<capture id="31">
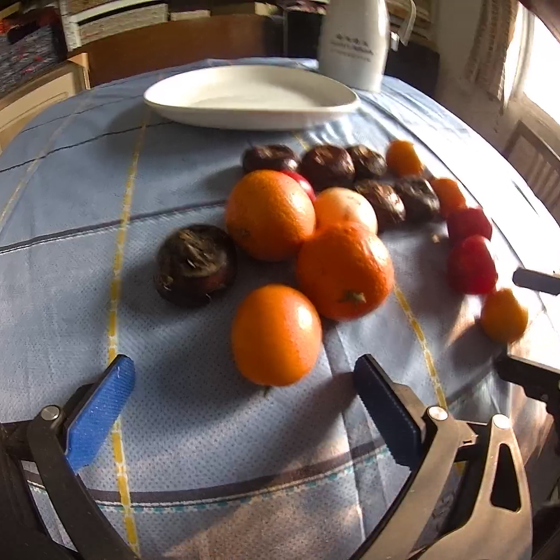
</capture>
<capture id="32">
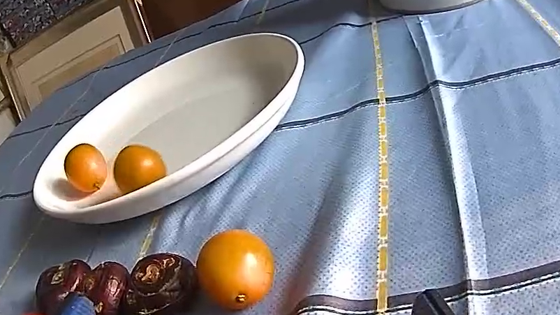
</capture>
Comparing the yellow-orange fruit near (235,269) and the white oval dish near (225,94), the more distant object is the white oval dish.
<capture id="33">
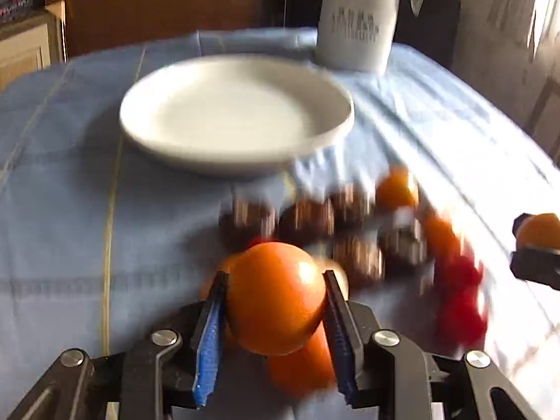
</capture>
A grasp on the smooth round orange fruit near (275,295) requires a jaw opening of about 33 millimeters.
